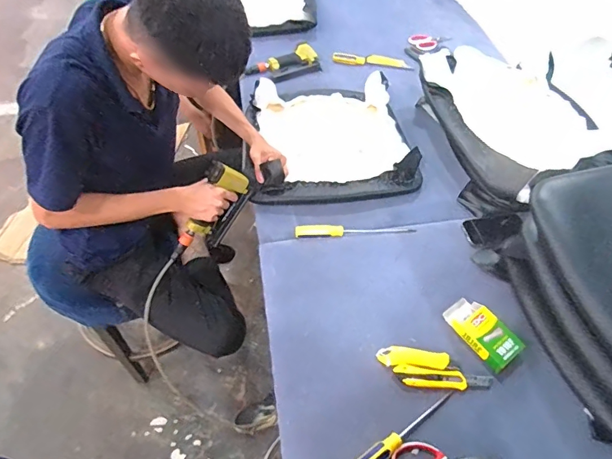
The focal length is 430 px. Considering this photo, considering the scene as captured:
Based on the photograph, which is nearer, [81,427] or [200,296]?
[200,296]

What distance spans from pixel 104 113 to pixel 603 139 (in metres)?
1.272

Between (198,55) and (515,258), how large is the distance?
2.655 feet

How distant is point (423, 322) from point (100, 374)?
1.251 meters

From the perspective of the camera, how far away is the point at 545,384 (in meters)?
0.853

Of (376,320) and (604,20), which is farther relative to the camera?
(604,20)

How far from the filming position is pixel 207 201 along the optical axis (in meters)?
1.031

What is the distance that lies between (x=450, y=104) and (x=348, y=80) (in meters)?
0.444

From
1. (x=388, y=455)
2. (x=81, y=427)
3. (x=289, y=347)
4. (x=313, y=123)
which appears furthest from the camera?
(x=81, y=427)

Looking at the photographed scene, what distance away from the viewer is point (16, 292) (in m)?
1.937

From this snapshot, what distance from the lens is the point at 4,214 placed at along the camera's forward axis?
2.257m

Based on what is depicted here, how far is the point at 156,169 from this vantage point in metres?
1.096

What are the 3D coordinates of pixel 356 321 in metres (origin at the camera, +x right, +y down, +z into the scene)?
(0.109, 0.194, 0.912)

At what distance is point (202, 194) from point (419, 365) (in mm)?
613

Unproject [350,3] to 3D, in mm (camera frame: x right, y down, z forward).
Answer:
(203, -1003, 1897)

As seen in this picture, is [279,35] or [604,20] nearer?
[279,35]

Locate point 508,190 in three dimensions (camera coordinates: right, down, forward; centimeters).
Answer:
(51.4, -9.8, 105.8)

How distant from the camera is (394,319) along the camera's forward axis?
3.045 ft

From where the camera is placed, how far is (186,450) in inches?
61.28

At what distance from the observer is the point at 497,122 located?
4.191 feet

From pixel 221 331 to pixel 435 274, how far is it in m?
0.565

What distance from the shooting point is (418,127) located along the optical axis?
55.61 inches

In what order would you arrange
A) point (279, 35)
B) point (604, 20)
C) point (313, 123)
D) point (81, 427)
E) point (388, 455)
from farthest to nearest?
point (604, 20)
point (279, 35)
point (81, 427)
point (313, 123)
point (388, 455)
